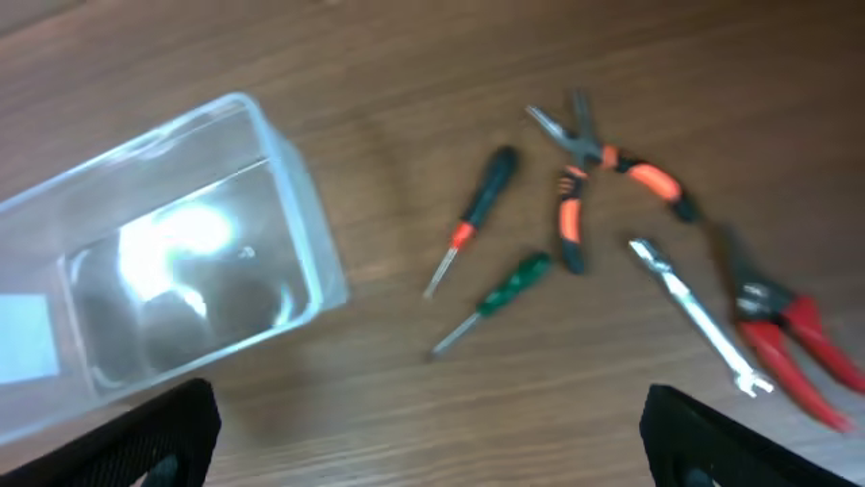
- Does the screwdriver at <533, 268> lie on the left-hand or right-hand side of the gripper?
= right
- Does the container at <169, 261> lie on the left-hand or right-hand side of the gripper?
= left
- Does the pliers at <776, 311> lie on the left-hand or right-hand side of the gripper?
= right
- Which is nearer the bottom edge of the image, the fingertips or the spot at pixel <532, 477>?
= the spot at pixel <532, 477>
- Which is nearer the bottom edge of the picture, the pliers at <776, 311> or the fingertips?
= the fingertips
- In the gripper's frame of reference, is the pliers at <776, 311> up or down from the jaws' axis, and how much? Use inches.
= 4.6 down
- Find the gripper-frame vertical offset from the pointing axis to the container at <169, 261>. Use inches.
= 5.0 down
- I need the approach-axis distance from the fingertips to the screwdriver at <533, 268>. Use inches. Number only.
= 9.8
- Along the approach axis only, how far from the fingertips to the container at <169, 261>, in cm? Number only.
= 31.2
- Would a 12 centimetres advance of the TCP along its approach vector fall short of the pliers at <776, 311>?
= yes
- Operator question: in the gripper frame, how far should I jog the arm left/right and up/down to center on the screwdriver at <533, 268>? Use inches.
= 3.3 right, then 3.9 down
